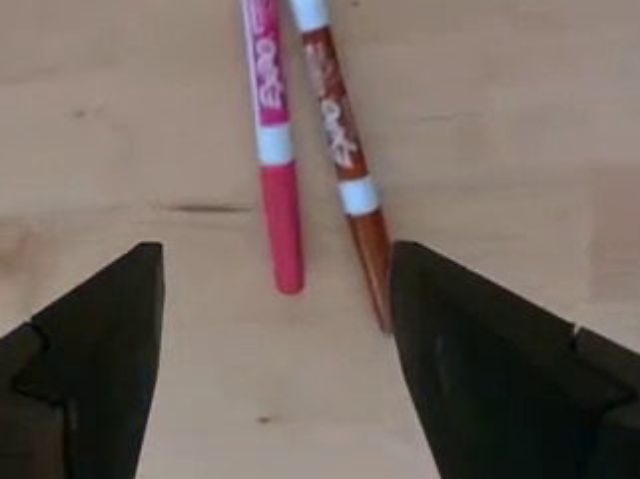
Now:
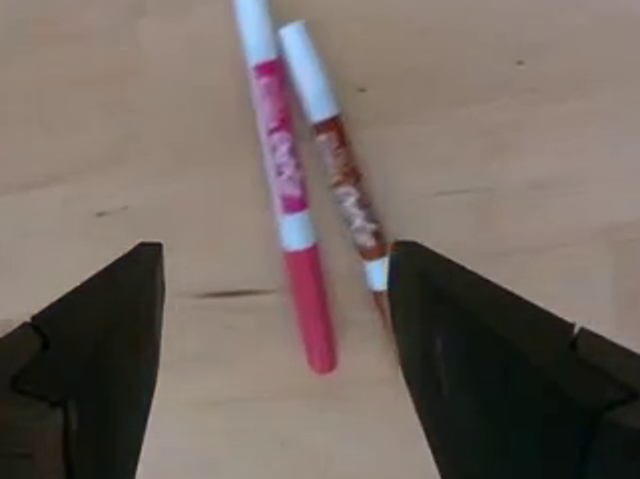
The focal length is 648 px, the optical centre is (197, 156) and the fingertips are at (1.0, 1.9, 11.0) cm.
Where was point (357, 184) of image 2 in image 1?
[341, 100]
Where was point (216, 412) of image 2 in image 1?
[180, 334]
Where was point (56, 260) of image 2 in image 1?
[31, 160]
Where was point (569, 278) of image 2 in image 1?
[549, 216]
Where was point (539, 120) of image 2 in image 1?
[533, 50]
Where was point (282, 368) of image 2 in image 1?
[250, 290]
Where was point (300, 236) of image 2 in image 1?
[277, 151]
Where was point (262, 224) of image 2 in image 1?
[240, 132]
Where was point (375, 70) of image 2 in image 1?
out of view
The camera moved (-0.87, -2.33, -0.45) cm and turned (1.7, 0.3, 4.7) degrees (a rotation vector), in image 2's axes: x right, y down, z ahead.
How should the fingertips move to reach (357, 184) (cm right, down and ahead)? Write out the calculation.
In image 1: (341, 100)
Lens distortion: small
Corrected for the turn = (341, 100) rotated by (-1.7, -0.3, -4.7) degrees = (333, 108)
Shift in y = 108 - 184 = -76 px
Pixels from centre = 108 - 156 = -48 px
Depth = (focal length * move down - pixels from centre * move ahead) / shift = (648 * (-2.33) - (-48) * (-0.45)) / (-76) = (-1509.84 - 21.6) / (-76) = -1531.44 / (-76) = 20.2 cm
Right of the camera = (x - centre x) * depth / focal length = (357 - 197) * 20.2 / 648 = 5.0 cm
Down from the camera = (y - centre y) * depth / focal length = (184 - 156) * 20.2 / 648 = 0.9 cm
From the fingertips = (right, down, depth) - fingertips = (5.0, 0.9, 20.2) - (1.0, 1.9, 11.0) = (4.0, -1.0, 9.2) cm
If I closed now, would that point be between the fingertips? no
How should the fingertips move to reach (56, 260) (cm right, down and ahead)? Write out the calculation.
In image 1: (31, 160)
Lens distortion: small
Corrected for the turn = (31, 160) rotated by (-1.7, -0.3, -4.7) degrees = (29, 193)
Shift in y = 193 - 260 = -67 px
Pixels from centre = 193 - 156 = 37 px
Depth = (focal length * move down - pixels from centre * move ahead) / shift = (648 * (-2.33) - 37 * (-0.45)) / (-67) = (-1509.84 - (-16.65)) / (-67) = -1493.19 / (-67) = 22.3 cm
Right of the camera = (x - centre x) * depth / focal length = (56 - 197) * 22.3 / 648 = -4.9 cm
Down from the camera = (y - centre y) * depth / focal length = (260 - 156) * 22.3 / 648 = 3.6 cm
From the fingertips = (right, down, depth) - fingertips = (-4.9, 3.6, 22.3) - (1.0, 1.9, 11.0) = (-5.9, 1.7, 11.3) cm
If I closed now, would that point be between the fingertips? no
